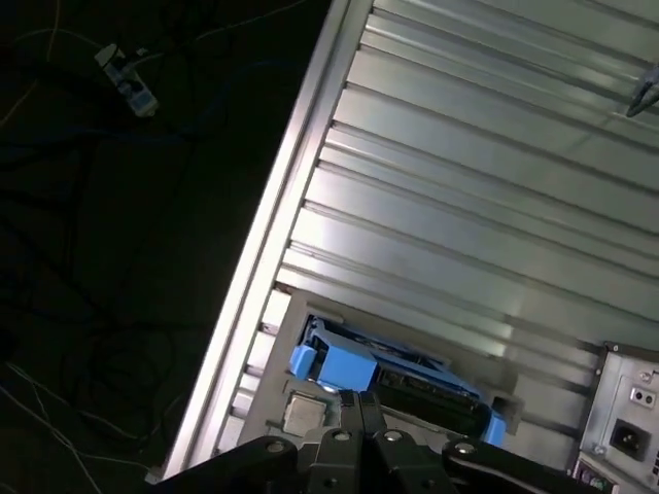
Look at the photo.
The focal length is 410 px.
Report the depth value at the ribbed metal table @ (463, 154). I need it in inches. approx. 15.0 inches
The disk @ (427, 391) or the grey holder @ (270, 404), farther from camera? the grey holder
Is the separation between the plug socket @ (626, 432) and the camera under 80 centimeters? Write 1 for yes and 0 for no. 1
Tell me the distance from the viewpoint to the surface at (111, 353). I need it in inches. approx. 46.1 inches
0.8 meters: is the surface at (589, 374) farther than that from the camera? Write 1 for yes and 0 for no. 0
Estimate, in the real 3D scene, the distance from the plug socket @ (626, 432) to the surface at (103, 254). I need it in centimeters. approx. 124.1 centimeters
